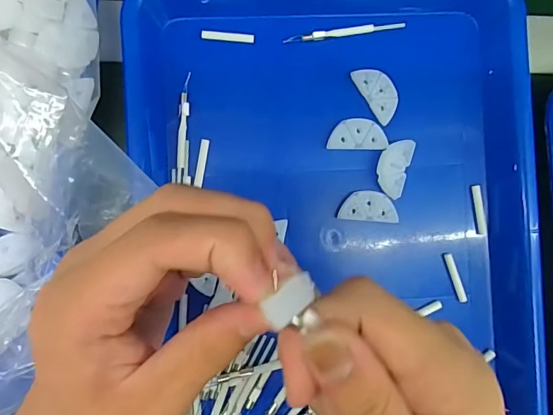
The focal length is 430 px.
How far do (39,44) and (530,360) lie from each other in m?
0.341

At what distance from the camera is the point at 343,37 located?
0.285m

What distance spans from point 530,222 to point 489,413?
0.565ft

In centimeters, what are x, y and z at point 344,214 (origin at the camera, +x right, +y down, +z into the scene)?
(4.5, 0.5, 28.4)

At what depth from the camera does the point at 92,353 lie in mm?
147

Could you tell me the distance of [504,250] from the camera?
0.287 metres

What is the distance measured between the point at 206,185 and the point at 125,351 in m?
0.144

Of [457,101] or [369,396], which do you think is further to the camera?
[457,101]

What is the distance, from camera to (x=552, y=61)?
307mm

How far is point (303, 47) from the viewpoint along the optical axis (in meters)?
0.286

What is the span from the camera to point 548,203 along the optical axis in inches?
10.91

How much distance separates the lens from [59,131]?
172 millimetres

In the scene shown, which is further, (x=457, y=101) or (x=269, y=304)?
(x=457, y=101)

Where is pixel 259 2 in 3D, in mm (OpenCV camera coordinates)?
(-11, -132, 276)

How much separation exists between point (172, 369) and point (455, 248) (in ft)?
0.703

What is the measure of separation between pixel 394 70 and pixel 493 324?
18.4 cm

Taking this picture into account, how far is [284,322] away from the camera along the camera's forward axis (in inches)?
5.18

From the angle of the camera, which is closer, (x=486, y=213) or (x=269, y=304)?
(x=269, y=304)

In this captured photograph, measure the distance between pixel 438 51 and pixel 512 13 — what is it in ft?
0.153

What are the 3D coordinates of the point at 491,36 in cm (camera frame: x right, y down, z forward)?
(13.9, -11.1, 27.9)

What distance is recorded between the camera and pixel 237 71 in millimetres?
285
